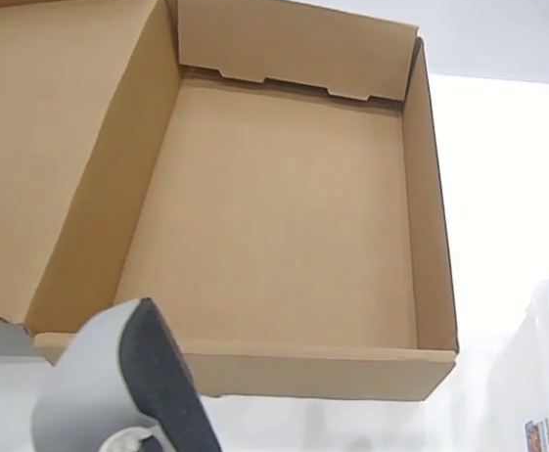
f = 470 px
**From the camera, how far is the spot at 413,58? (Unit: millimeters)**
433

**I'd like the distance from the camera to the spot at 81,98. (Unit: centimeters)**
36.3

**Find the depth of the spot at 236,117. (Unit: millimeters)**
453

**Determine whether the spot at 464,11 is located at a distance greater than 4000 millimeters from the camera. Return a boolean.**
false

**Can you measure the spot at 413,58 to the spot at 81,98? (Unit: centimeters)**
27.1

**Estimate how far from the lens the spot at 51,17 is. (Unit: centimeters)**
44.5

